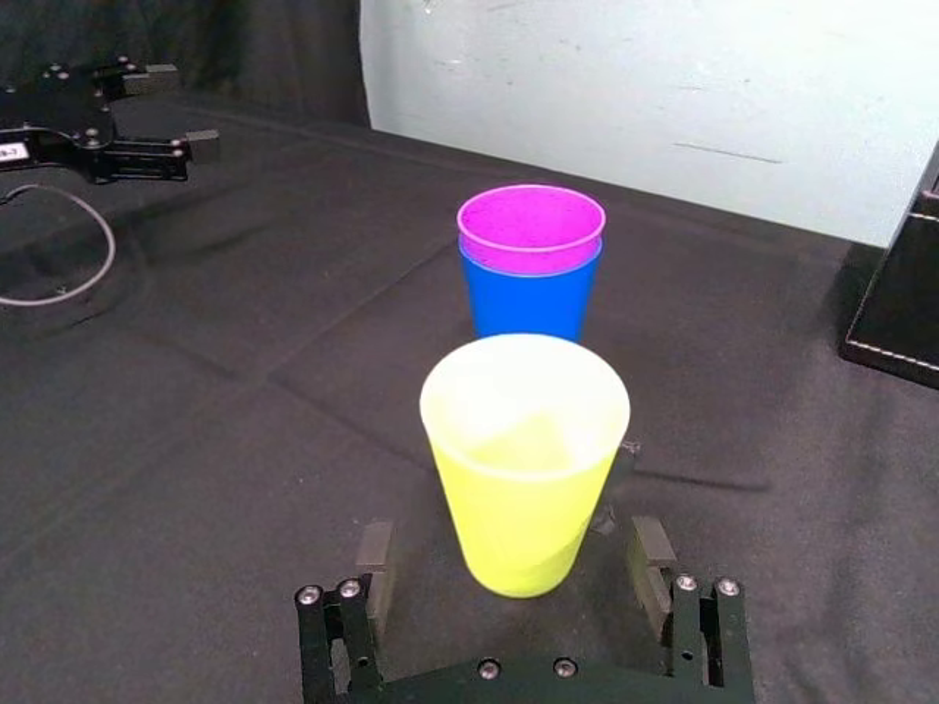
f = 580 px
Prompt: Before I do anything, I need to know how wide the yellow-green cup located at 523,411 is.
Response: 2.2 in

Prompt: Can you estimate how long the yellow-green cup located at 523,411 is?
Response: 3.3 in

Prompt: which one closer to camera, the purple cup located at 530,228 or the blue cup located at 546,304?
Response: The blue cup

